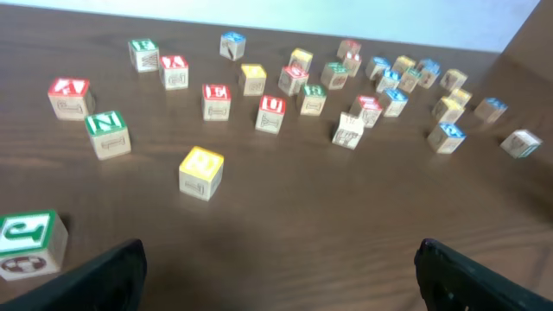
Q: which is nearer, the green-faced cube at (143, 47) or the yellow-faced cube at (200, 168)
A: The nearer one is the yellow-faced cube.
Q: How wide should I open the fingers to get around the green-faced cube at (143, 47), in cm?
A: Looks like 3.6 centimetres.
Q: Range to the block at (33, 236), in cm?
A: I'd estimate 17.3 centimetres.
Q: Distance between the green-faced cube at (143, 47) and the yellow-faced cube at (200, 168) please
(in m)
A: approx 0.222 metres
